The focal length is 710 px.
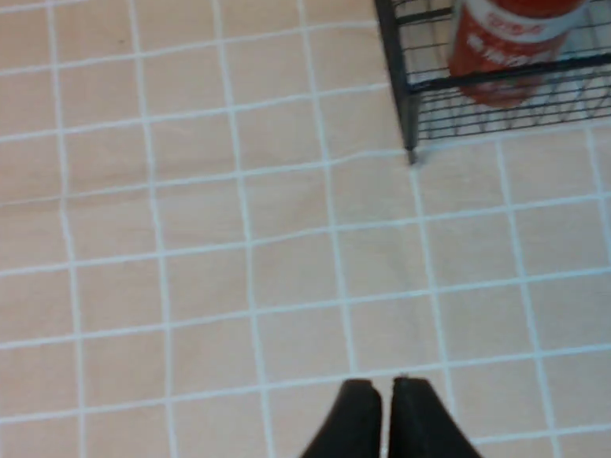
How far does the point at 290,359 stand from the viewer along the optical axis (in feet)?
1.22

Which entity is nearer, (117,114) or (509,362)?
(509,362)

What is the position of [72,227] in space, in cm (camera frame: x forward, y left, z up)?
(40.1, 12.6, 0.1)

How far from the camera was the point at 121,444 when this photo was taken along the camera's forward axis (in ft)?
1.23

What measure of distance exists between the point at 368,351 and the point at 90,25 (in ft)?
0.80

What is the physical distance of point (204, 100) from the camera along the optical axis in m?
0.41

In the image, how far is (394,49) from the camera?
1.132ft

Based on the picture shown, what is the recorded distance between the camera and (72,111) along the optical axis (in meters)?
0.42

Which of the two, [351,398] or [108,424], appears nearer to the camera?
[351,398]

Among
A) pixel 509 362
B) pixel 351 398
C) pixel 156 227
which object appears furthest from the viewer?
pixel 156 227

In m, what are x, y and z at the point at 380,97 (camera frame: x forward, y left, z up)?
(0.395, -0.042, 0.073)

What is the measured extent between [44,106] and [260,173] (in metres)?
0.13

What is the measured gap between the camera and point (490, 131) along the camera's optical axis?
382mm

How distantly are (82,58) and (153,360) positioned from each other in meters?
0.18

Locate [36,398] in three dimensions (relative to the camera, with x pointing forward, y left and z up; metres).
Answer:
(0.386, 0.140, -0.089)

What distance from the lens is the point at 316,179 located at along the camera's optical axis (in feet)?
1.28

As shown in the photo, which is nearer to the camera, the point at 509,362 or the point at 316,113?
the point at 509,362

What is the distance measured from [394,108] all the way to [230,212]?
10.6 cm

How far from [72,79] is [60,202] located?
0.07m

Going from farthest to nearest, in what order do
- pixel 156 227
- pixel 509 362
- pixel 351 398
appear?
1. pixel 156 227
2. pixel 509 362
3. pixel 351 398

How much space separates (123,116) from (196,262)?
0.308 feet

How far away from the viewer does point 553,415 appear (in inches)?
13.77

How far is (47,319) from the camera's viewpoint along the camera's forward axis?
0.39 m
